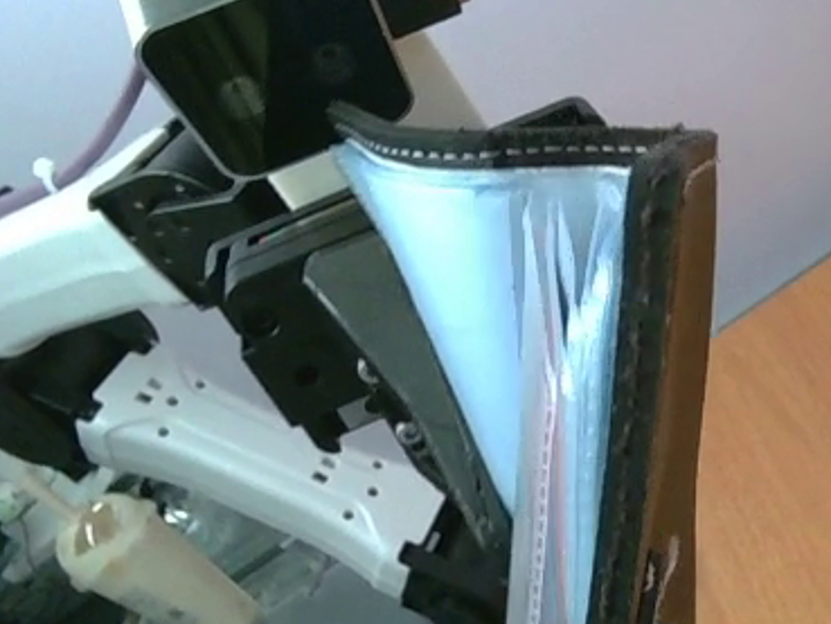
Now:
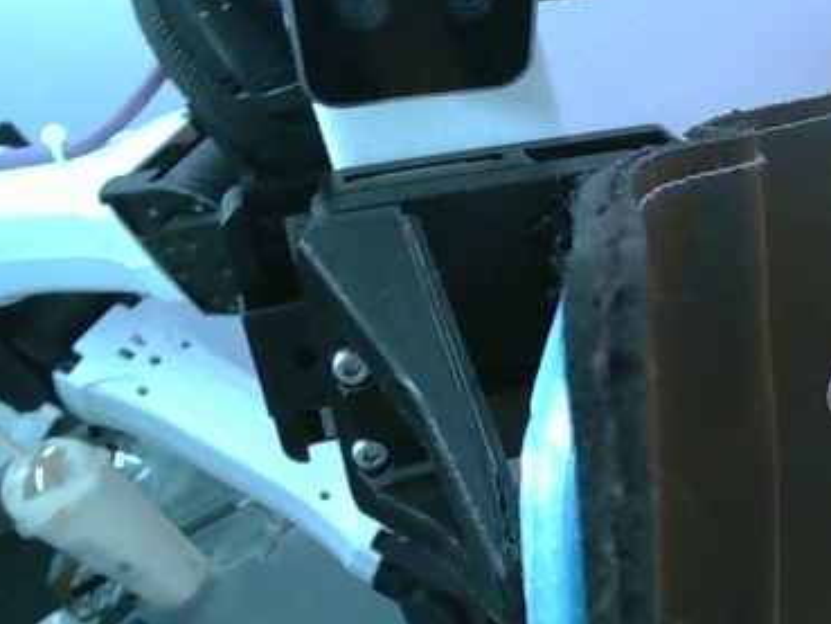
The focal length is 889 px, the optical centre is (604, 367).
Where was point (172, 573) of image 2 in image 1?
[223, 616]
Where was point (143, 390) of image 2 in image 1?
[163, 432]
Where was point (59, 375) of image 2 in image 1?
[81, 423]
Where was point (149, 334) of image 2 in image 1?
[164, 378]
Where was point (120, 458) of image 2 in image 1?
[171, 515]
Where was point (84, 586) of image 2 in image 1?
out of view
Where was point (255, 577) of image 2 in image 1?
[302, 615]
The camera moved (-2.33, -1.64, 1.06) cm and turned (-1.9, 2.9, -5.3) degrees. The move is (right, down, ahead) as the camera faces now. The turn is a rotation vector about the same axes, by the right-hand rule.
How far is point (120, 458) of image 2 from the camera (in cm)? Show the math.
Same point in image 1: (171, 515)
Lens distortion: small
With the camera's turn undone = (171, 515) rotated by (1.9, -2.9, 5.3) degrees = (105, 445)
Shift in x = 105 - 120 = -15 px
Pixels from centre = 105 - 604 = -499 px
Depth = (focal length × move right - pixels from centre × move ahead) / shift = (889 × (-2.33) - (-499) × 1.06) / (-15) = (-2071.37 - (-528.94)) / (-15) = -1542.43 / (-15) = 102.8 cm
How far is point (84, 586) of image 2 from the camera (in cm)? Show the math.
Same point in image 1: out of view, so can't triangulate
Estimated depth ≈ 94.0 cm
